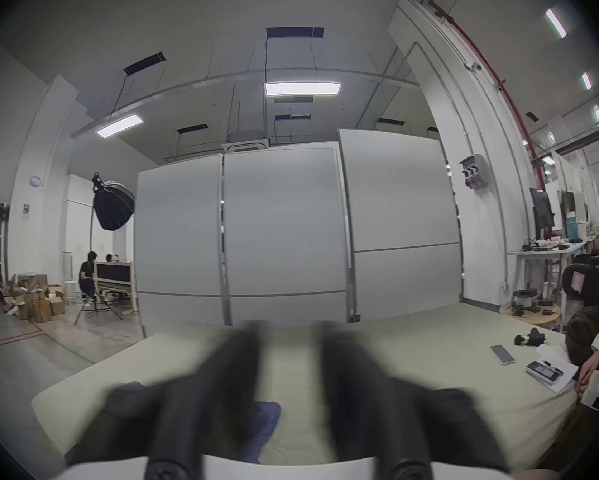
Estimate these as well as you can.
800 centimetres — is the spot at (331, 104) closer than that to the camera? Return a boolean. true
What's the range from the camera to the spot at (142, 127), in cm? It's 504.9 centimetres away.
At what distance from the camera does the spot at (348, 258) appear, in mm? 1614 millimetres or so.
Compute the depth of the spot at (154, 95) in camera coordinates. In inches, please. That's 112.3 inches.
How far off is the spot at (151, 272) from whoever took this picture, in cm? I'd say 153.7 centimetres.
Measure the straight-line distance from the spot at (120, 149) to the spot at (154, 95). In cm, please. Straight line: 437.7 centimetres.
